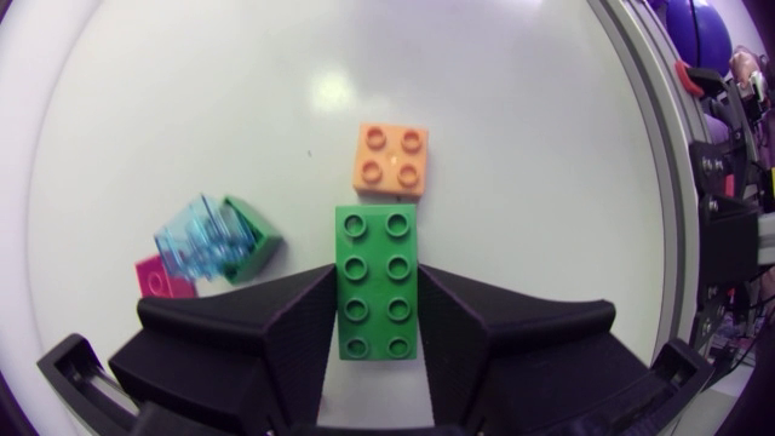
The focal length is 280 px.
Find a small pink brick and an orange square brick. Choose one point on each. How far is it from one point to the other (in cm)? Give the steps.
Small pink brick: at (165, 286), depth: about 11.6 cm
Orange square brick: at (391, 155), depth: about 11.9 cm
Difference in the image plane: about 14.3 cm
Depth difference = 11.9 - 11.6 = 0.3 cm
Straight-line distance = sqrt(difference in the image plane^2 + depth difference^2) = sqrt(14.3^2 + 0.3^2) = 14.3 cm
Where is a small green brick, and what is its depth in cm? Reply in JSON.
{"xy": [240, 271], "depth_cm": 11.1}
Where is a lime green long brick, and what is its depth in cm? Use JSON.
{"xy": [375, 228], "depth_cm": 11.1}
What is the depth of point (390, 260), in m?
0.105
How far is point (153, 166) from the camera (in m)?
0.149
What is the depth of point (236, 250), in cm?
10.1
